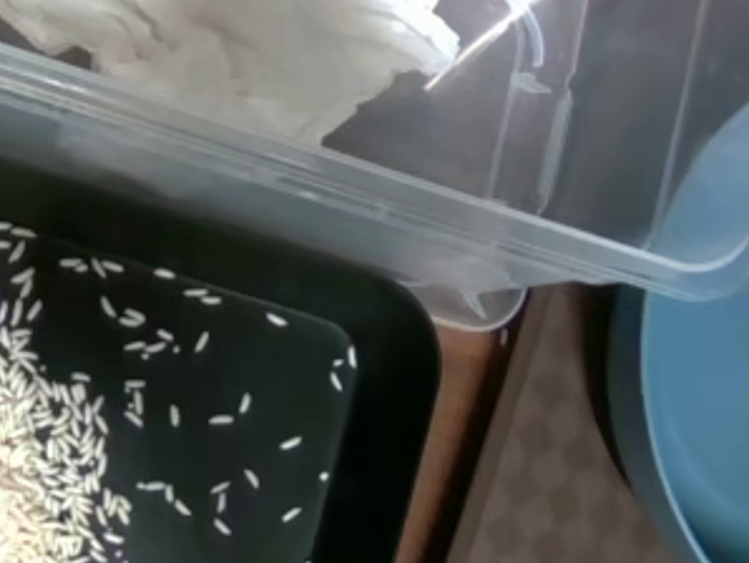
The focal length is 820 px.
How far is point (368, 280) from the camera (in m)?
0.23
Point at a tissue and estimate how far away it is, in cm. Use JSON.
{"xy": [245, 11], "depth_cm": 23.4}
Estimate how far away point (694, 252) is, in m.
0.19
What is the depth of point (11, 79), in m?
0.15
